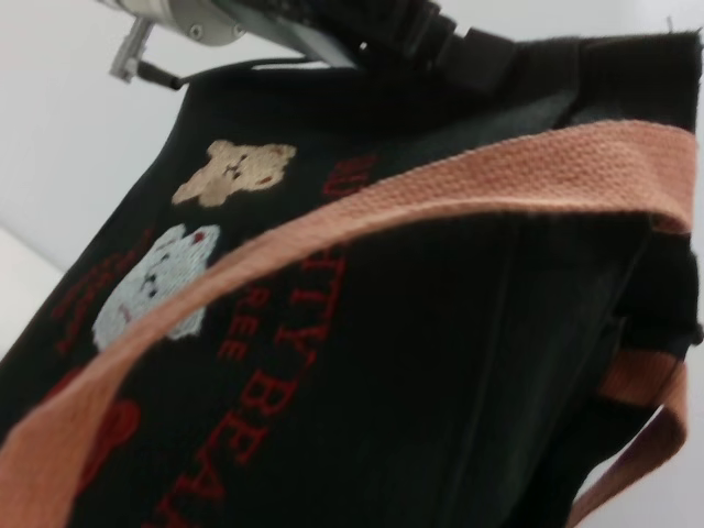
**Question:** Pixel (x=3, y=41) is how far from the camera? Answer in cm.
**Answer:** 61.9 cm

